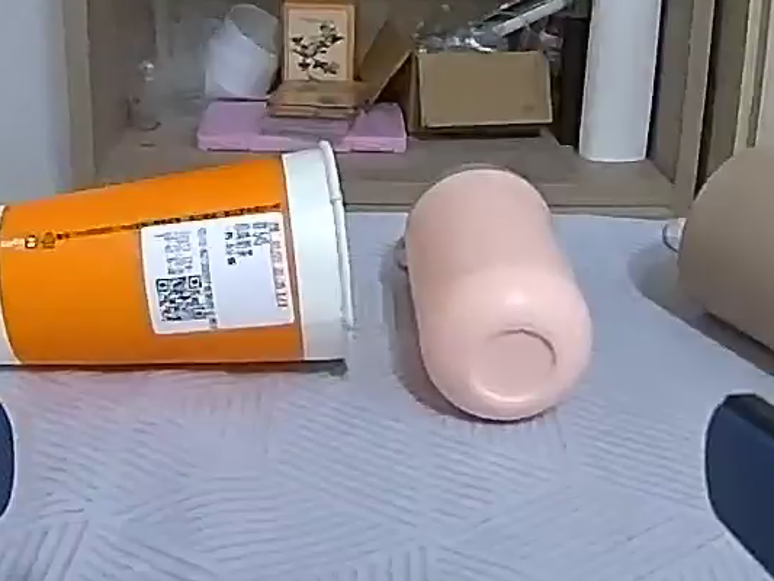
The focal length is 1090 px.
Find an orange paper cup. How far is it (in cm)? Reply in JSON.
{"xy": [217, 266], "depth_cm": 36.9}
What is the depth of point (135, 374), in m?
0.396
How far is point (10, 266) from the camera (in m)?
0.371
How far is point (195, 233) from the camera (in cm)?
37.2
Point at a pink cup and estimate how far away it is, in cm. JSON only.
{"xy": [498, 305], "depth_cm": 35.8}
